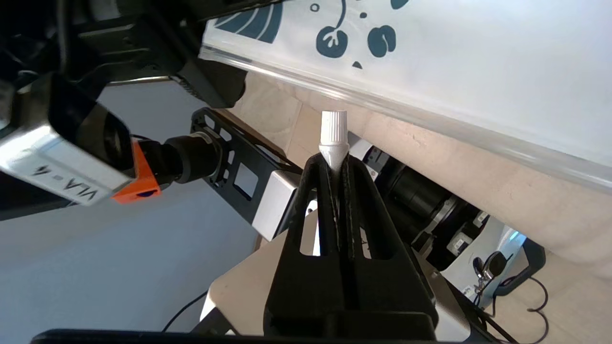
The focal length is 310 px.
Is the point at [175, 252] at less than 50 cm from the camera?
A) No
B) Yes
A
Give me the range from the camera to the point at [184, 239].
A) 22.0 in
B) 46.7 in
B
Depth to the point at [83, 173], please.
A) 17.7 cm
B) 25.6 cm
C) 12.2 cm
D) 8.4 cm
C
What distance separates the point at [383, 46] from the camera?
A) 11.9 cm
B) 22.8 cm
A
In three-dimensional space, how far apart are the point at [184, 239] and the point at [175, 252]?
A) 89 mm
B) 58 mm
B
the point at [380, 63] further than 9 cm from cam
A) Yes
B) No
A
